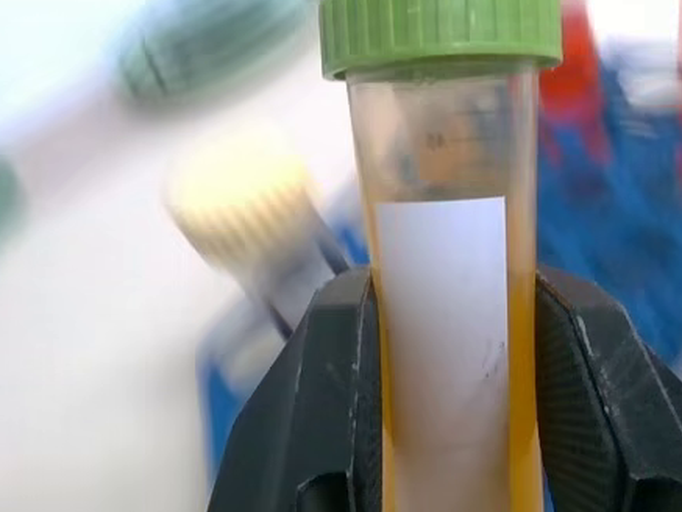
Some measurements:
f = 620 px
- point (x=504, y=194) depth value: 7.8 centimetres.
- depth of the yellow tube at (x=445, y=322): 8.0 centimetres.
- range to point (x=459, y=383): 8.1 centimetres.
- measured depth of point (x=506, y=475): 8.5 centimetres.
- point (x=467, y=369) camera depth: 8.1 centimetres.
